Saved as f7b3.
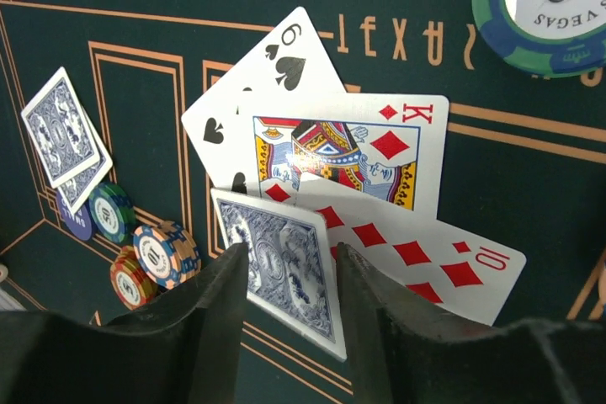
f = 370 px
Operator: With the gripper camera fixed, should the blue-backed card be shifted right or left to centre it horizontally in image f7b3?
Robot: right
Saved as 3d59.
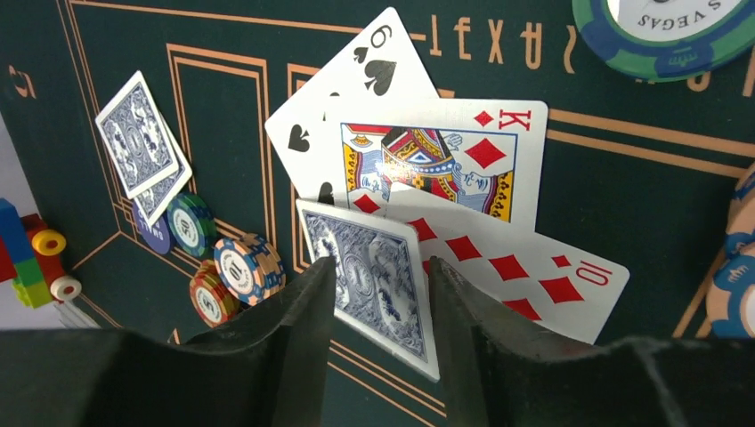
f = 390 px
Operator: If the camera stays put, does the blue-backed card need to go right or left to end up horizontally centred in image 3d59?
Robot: right
